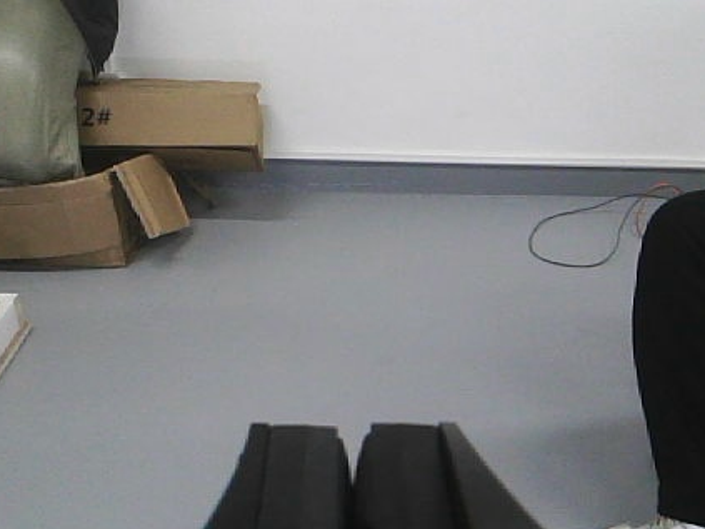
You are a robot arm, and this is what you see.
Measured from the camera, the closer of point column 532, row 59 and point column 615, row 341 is point column 615, row 341.
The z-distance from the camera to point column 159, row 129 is 2.21 m.
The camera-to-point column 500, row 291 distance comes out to 2.05 m.
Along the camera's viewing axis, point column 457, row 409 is 1.61 m out.
